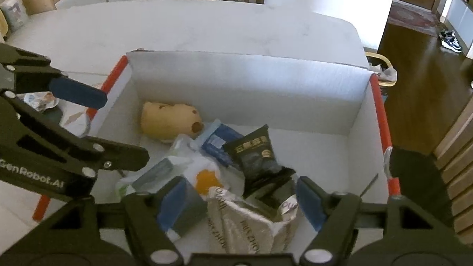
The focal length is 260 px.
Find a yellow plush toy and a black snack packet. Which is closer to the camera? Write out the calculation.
Yellow plush toy: pixel (163, 122), depth: about 29.1 cm
Black snack packet: pixel (251, 152), depth: about 25.7 cm
Compare the depths: 25.7 < 29.1
Closer to the camera: black snack packet
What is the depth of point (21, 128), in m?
0.089
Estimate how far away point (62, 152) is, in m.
0.099
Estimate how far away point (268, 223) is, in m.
0.204
